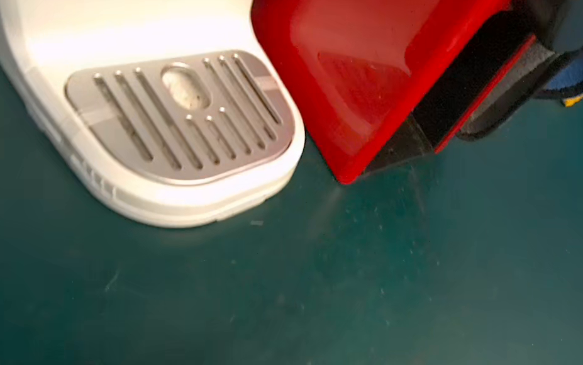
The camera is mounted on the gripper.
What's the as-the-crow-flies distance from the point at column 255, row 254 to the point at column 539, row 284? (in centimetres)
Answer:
20.3
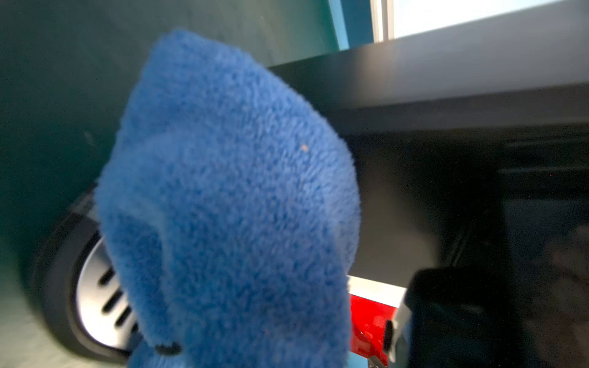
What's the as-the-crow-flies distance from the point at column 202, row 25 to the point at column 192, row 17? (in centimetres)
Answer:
0.7
